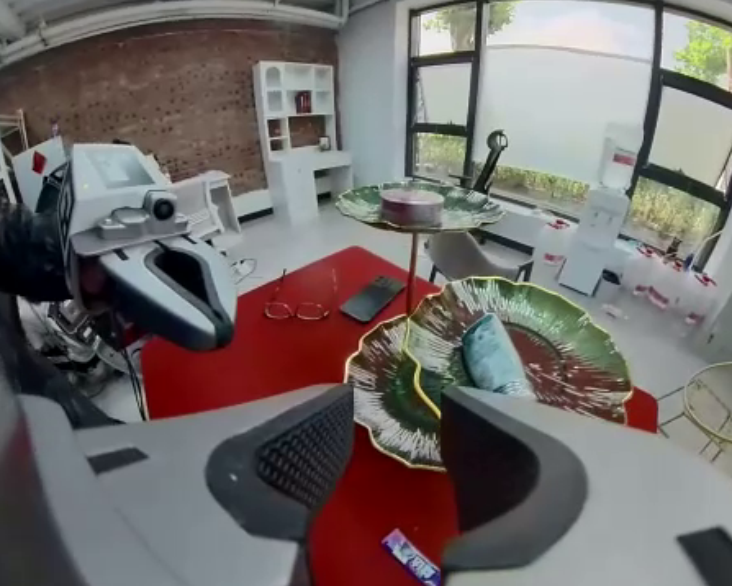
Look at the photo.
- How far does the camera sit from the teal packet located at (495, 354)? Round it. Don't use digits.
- Seventeen centimetres.
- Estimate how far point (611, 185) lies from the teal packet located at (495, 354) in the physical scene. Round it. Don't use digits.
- Two hundred seven centimetres.
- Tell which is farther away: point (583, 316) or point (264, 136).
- Point (264, 136).
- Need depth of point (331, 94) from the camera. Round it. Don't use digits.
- Two hundred seventy-nine centimetres.
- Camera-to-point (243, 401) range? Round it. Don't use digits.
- Thirty-six centimetres.
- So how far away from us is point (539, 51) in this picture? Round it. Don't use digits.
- One hundred thirty-five centimetres.
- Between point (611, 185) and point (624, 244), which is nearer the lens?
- Point (611, 185).
